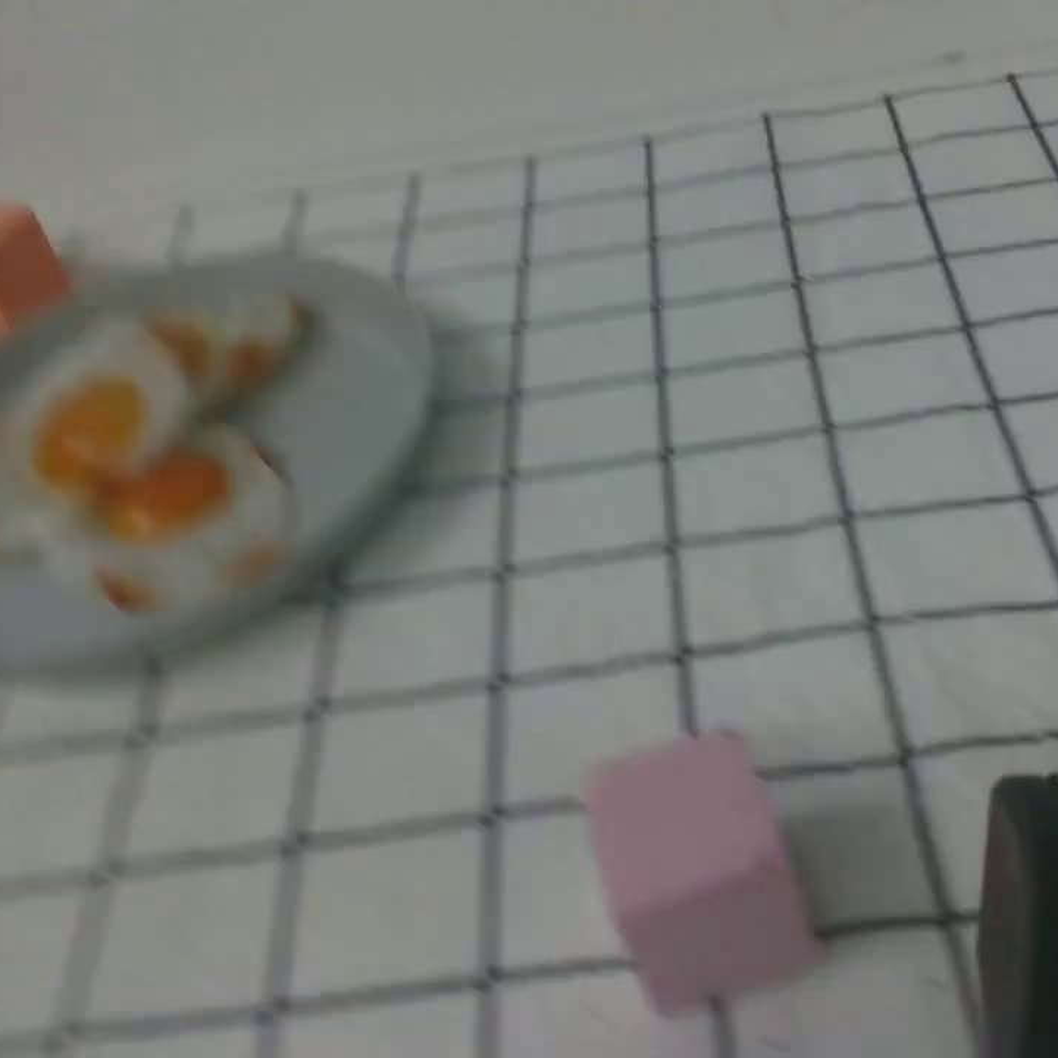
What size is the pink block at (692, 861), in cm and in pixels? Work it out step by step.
Real size ≈ 5.2 cm
Opposite edges: (655, 747), (736, 992)
Size in pixels = sqrt((736 - 655)^2 + (992 - 747)^2) = 258 px
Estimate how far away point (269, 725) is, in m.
0.342
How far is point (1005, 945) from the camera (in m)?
0.091
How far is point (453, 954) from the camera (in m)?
0.283
